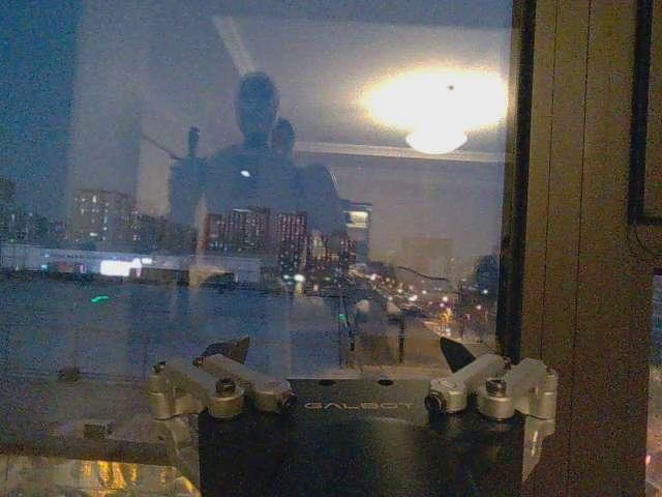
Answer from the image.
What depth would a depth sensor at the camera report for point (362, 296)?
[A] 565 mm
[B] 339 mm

[B] 339 mm

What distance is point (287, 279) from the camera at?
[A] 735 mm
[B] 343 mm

[B] 343 mm

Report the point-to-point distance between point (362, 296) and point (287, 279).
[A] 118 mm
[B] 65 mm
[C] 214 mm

[B] 65 mm

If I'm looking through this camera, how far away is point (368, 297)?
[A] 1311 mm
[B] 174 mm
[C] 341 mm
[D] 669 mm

[C] 341 mm

